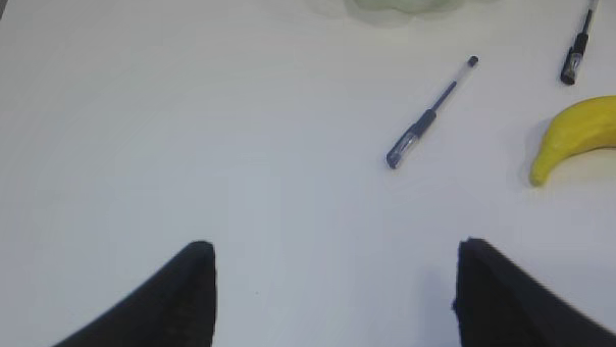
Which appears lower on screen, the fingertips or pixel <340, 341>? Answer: pixel <340, 341>
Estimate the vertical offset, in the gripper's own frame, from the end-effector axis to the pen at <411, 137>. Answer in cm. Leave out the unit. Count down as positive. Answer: +7.3
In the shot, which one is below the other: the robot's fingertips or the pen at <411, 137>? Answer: the robot's fingertips
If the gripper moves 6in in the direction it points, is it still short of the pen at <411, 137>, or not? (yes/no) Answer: yes
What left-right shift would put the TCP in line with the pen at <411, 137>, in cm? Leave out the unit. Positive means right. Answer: +6.6
